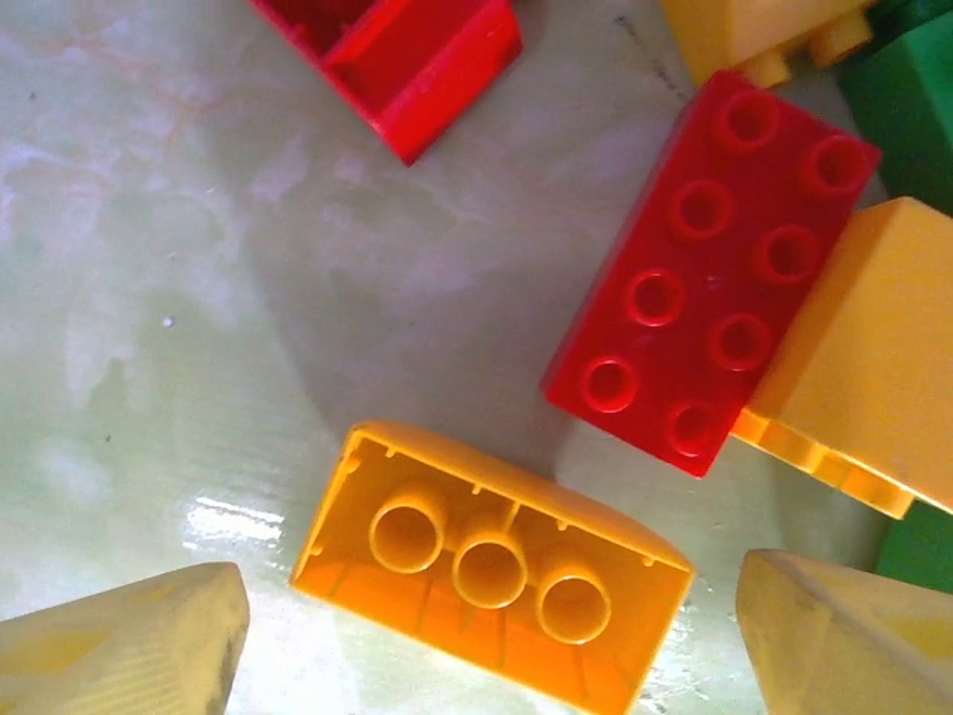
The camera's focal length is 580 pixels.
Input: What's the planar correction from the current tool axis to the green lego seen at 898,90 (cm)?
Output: 7.2 to the right; 7.3 up
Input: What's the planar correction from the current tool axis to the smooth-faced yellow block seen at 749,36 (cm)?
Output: 4.3 to the right; 8.1 up
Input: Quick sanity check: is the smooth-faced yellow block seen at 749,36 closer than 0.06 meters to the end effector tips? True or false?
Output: False
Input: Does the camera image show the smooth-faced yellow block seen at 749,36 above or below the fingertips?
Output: Above
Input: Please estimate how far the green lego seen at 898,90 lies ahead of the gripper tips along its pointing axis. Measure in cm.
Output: 4.2
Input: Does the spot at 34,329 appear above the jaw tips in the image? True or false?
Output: True
